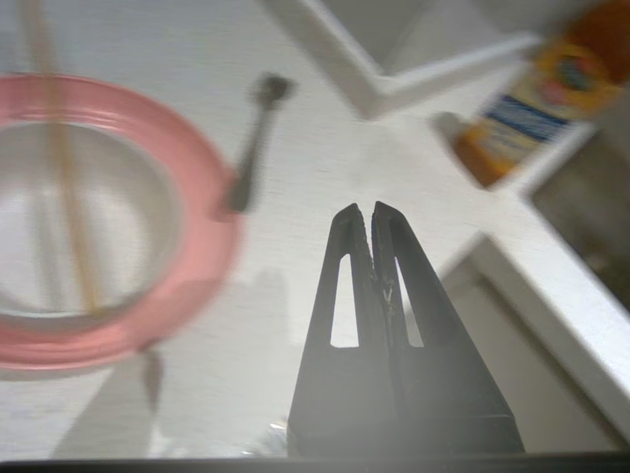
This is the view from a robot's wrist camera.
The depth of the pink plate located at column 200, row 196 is 29.0 cm.
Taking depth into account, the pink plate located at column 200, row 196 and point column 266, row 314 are 9.1 cm apart.
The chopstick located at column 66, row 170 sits 26.4 cm from the camera.
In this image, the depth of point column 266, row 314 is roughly 28.4 cm.
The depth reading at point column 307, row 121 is 39.3 cm.
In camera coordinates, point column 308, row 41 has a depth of 44.0 cm.
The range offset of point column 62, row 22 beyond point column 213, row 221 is 5.8 cm.
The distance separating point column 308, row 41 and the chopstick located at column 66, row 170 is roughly 27.8 cm.
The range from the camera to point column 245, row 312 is 28.0 cm.
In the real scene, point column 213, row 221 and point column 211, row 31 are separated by 22.1 cm, point to point.
